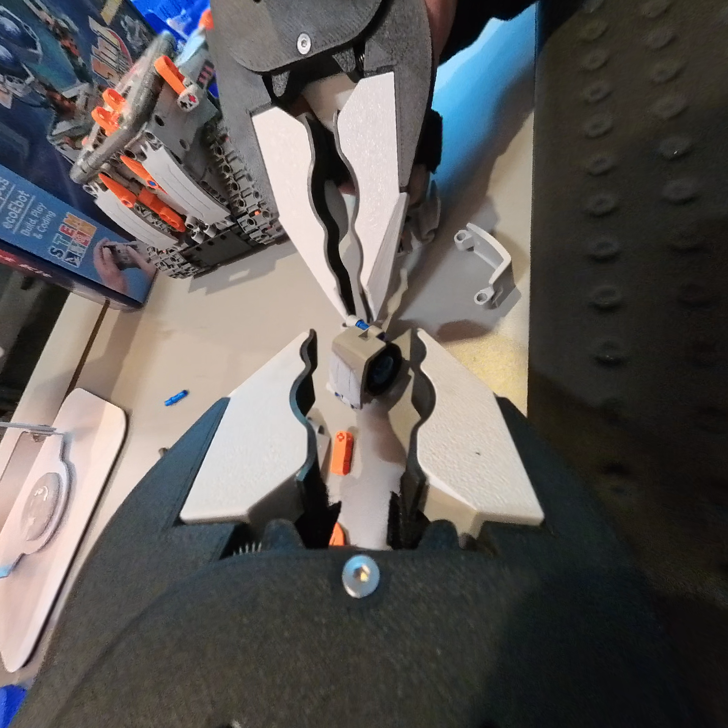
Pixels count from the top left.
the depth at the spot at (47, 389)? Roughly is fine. About 42 centimetres.
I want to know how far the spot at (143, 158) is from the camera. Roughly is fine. About 20 centimetres.
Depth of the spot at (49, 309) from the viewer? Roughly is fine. About 114 centimetres.
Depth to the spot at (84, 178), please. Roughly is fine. About 21 centimetres.
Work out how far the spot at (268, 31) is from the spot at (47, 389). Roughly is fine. About 53 centimetres.
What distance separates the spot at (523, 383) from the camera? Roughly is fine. About 14 centimetres.
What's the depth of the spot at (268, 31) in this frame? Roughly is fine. About 12 centimetres.
